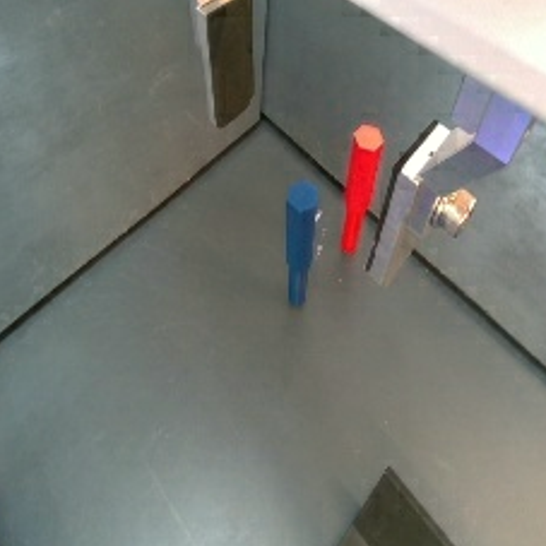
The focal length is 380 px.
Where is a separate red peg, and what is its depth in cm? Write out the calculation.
Location: (361, 188)
Opposite edges: (344, 186), (375, 192)
Size in the image = sqrt((375 - 344)**2 + (192 - 186)**2) = 32 px
True size ~ 2.5 cm
Distance = focal length * true size / size in the image = 380 * 2.5 / 32 = 29.7 cm
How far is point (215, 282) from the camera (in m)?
0.34
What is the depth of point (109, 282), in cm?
34.3
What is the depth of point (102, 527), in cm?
25.4
